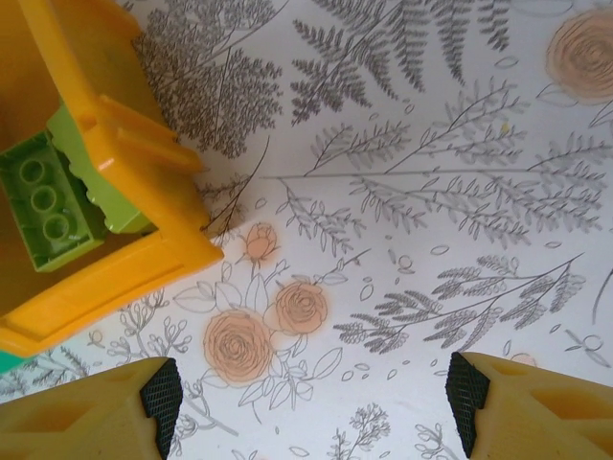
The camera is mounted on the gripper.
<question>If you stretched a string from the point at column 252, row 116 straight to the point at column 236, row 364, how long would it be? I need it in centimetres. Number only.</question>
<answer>13.2</answer>
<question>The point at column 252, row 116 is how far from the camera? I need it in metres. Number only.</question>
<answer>0.198</answer>
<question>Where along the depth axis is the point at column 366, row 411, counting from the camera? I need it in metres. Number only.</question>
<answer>0.181</answer>
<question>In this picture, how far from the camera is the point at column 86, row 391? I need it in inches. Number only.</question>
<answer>2.8</answer>
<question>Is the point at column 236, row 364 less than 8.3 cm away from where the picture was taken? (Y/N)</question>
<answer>N.</answer>
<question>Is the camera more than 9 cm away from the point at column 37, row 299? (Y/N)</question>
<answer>Y.</answer>
